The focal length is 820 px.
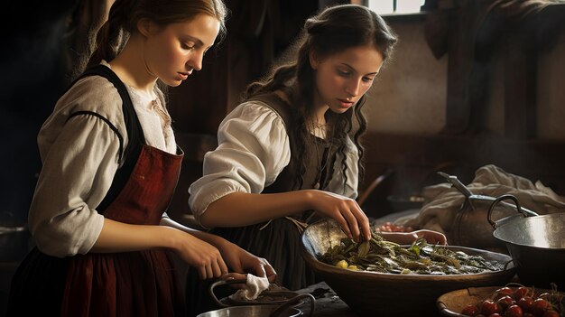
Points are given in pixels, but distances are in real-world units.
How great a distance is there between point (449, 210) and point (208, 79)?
3.30 meters

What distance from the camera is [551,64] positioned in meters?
5.50

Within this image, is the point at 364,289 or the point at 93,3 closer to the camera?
the point at 364,289

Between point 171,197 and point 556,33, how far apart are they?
3751 mm

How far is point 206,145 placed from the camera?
677cm

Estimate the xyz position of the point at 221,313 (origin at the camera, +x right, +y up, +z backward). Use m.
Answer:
(-0.14, -0.36, -1.89)

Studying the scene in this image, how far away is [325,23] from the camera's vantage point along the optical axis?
3.02 m

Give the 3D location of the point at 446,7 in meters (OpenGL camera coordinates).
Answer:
(1.17, 1.07, -5.81)

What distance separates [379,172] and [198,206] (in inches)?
149

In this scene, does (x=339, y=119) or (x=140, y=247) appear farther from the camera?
(x=339, y=119)

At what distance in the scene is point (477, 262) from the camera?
2.33 metres

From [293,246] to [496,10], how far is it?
3224 mm

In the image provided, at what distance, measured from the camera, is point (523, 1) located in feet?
17.8

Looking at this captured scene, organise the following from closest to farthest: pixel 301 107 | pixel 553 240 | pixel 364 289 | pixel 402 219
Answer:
pixel 364 289, pixel 553 240, pixel 301 107, pixel 402 219

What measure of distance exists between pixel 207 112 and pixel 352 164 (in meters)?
3.77

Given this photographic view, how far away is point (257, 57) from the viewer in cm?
673

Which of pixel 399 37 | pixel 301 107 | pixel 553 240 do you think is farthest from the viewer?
pixel 399 37

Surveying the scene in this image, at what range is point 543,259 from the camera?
202 centimetres

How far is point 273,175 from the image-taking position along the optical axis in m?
2.88

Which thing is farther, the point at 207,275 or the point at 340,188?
the point at 340,188

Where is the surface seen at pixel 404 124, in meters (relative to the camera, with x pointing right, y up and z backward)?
(0.94, 0.26, -6.27)

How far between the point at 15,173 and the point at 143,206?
16.7 feet

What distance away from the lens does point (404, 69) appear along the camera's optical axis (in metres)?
6.19
